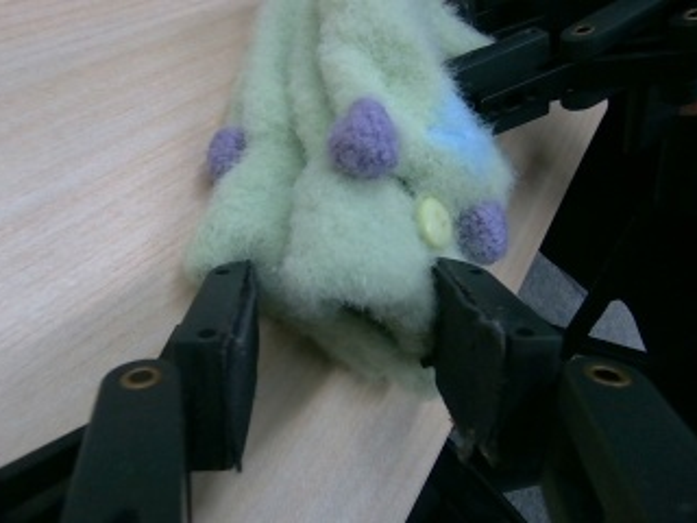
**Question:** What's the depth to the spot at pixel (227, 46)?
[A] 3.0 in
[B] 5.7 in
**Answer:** B

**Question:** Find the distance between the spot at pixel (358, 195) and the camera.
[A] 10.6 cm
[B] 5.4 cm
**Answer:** A

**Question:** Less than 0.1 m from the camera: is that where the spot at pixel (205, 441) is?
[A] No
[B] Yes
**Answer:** B

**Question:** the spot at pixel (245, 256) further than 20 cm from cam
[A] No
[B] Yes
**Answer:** A

